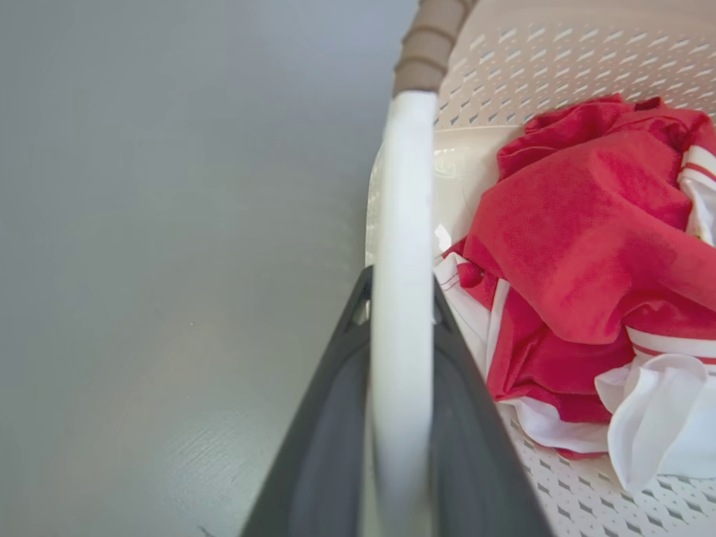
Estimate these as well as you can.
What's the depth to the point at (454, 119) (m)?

0.178 meters

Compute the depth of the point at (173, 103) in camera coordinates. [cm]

20.7 centimeters

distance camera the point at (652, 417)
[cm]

15.4 centimeters

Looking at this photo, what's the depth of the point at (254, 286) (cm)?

22.1 centimeters

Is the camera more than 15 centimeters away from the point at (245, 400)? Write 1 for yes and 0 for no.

1

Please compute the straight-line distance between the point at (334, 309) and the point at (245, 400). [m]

0.072 meters

